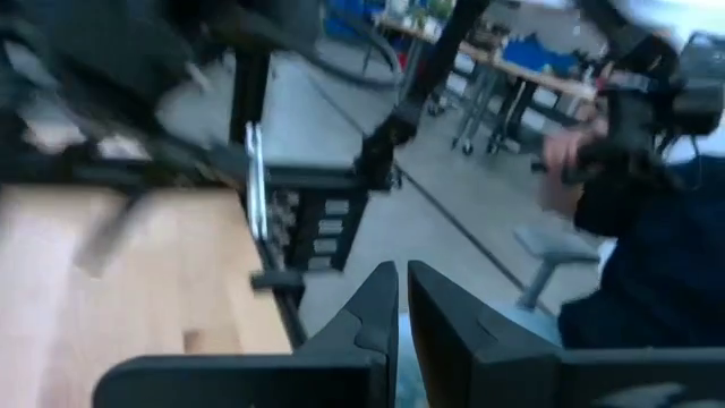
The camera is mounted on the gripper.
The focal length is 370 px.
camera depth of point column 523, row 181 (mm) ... 3836
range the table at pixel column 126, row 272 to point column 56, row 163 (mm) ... 199
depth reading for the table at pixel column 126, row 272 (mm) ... 363
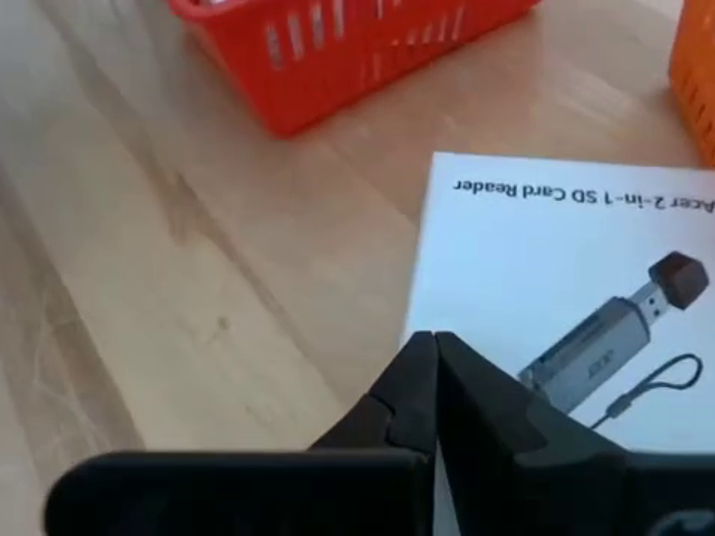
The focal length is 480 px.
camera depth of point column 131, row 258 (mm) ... 145
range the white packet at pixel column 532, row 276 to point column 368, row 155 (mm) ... 66
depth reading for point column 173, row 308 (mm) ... 135
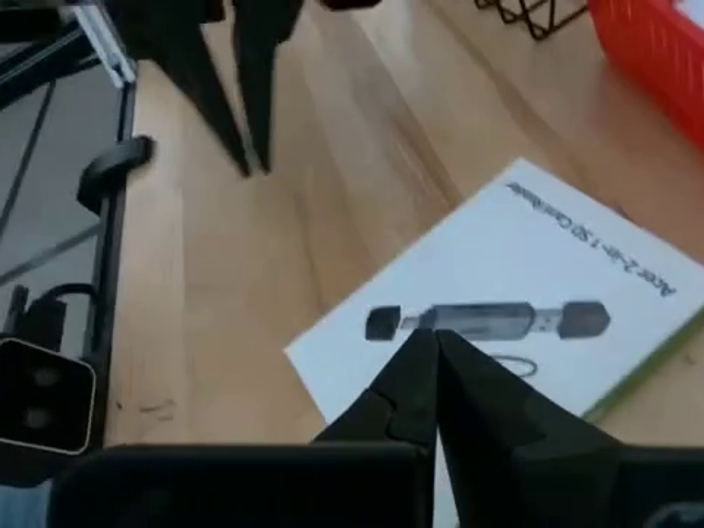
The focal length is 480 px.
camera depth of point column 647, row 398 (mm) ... 130
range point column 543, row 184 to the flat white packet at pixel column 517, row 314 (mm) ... 54
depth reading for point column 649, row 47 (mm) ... 170
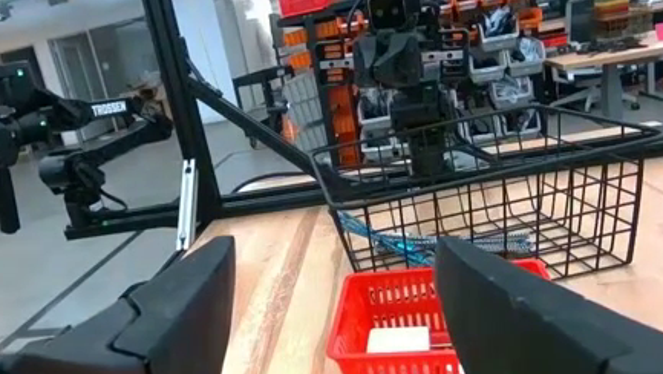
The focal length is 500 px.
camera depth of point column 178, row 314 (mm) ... 69
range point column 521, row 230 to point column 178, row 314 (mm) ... 563
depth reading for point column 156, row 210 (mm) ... 849
